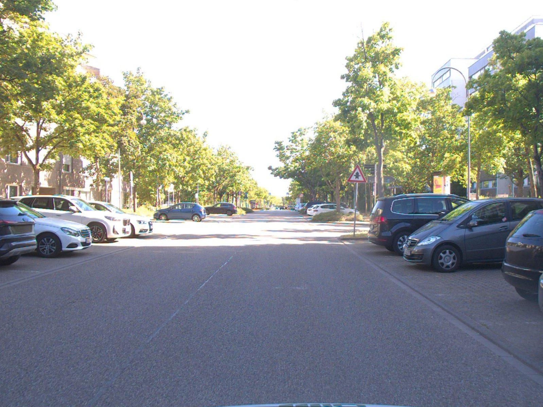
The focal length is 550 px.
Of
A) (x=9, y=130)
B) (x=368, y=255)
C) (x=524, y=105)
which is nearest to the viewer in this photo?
(x=368, y=255)

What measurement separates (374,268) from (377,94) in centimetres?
1343

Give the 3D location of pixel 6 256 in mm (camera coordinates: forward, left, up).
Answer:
(11568, 5465, -1046)

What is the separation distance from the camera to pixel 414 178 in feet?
166

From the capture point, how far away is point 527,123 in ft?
65.8

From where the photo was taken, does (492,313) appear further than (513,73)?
No

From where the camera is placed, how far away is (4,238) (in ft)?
38.7

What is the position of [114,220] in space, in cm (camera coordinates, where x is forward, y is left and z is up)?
(2006, 566, -60)

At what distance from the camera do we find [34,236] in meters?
12.7

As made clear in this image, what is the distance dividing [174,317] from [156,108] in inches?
1464

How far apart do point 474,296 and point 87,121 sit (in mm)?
25449

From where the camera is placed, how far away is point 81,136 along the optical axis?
2597cm

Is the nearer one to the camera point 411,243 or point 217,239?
point 411,243

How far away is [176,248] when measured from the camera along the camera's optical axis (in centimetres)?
1851

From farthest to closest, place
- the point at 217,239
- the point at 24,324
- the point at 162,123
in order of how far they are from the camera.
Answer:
the point at 162,123, the point at 217,239, the point at 24,324

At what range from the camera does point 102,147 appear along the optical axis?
2695cm

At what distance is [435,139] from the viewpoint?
4780 cm

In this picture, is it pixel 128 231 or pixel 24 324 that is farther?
pixel 128 231

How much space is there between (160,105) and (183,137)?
2927 mm

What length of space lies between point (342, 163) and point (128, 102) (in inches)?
727

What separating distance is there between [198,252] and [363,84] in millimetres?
11964

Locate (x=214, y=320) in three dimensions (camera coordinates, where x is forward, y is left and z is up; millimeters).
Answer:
(7189, 745, -1453)

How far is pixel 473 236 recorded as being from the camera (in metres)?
12.1
